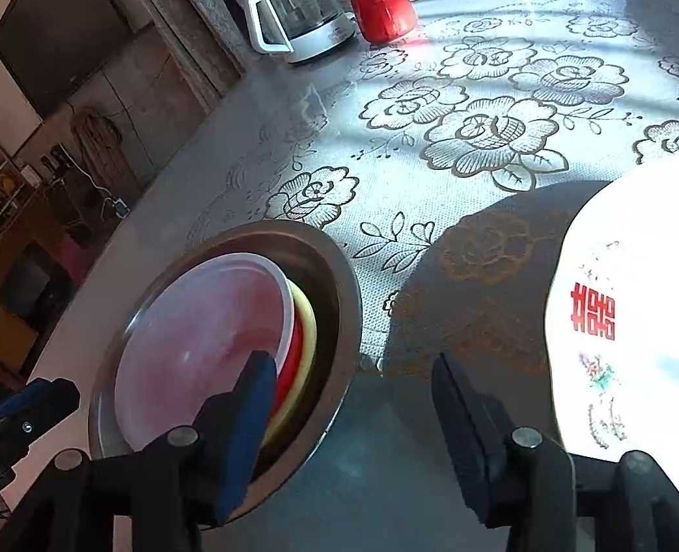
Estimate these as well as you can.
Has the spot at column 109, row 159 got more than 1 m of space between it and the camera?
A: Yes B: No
A
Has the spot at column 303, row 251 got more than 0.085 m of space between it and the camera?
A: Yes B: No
A
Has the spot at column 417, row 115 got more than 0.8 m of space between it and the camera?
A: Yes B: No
B
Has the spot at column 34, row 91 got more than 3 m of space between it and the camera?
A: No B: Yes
A
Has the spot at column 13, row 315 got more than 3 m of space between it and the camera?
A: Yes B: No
B
